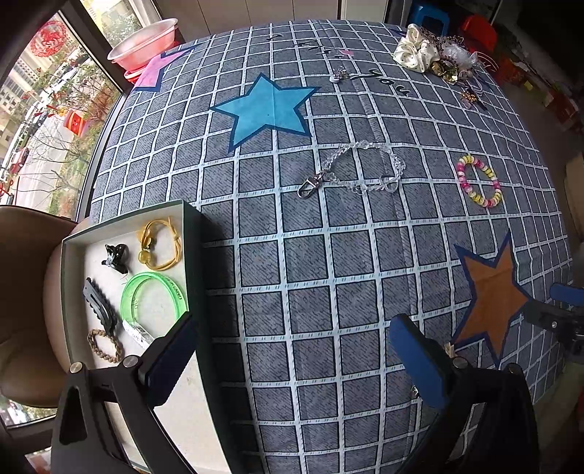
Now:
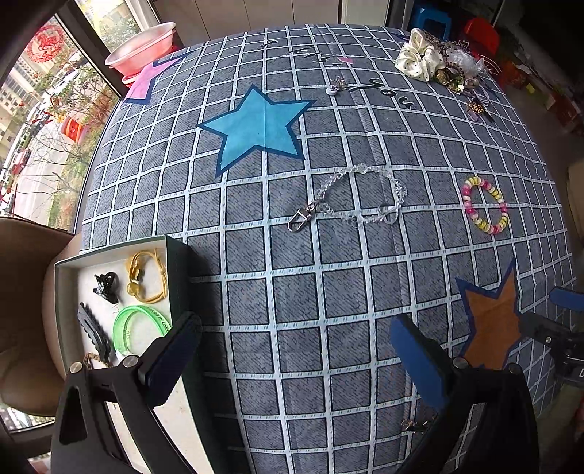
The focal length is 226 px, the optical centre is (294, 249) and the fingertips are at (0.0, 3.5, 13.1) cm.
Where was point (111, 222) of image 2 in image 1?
[123, 198]
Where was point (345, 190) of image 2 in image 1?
[349, 162]
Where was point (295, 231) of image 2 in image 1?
[304, 198]
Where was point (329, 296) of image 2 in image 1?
[337, 256]
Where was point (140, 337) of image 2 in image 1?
[150, 305]
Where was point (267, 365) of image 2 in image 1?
[278, 326]
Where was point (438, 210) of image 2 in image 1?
[435, 183]
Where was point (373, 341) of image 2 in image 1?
[380, 300]
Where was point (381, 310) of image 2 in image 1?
[386, 270]
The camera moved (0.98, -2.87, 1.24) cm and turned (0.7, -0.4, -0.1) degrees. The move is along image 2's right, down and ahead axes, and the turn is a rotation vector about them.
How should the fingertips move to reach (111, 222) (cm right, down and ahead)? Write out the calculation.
Match in image 1: (123, 198)
Lens distortion: too large to triangulate
Estimated depth ≈ 20.4 cm
Right of the camera ≈ -22.0 cm
Down from the camera ≈ -3.2 cm
From the fingertips = (right, down, depth) - fingertips = (-22.0, -3.2, 20.4) - (0.0, 3.5, 13.1) = (-22.0, -6.7, 7.3) cm
Between the fingers? no
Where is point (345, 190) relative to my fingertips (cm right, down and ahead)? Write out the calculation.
Match in image 1: (349, 162)
Lens distortion: too large to triangulate
Estimated depth ≈ 19.0 cm
Right of the camera ≈ 4.4 cm
Down from the camera ≈ -5.2 cm
From the fingertips = (right, down, depth) - fingertips = (4.4, -5.2, 19.0) - (0.0, 3.5, 13.1) = (4.4, -8.7, 5.9) cm
Between the fingers? no
